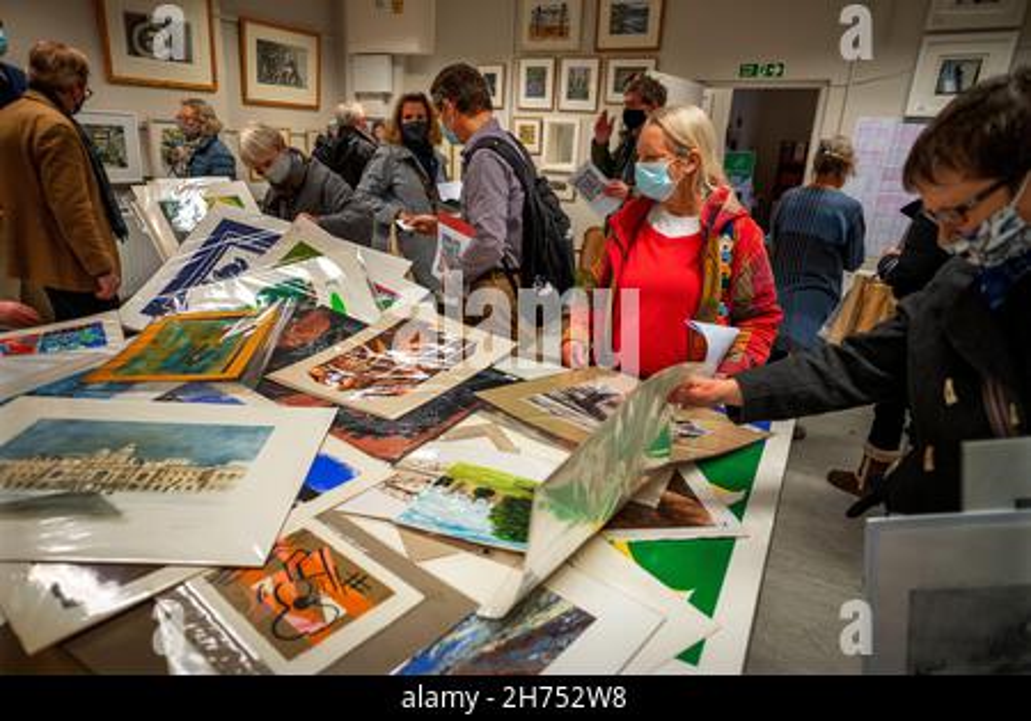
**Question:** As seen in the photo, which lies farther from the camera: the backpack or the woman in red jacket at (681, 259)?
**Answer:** The backpack is further away.

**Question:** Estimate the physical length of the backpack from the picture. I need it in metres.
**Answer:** I make the backpack about 0.53 m.

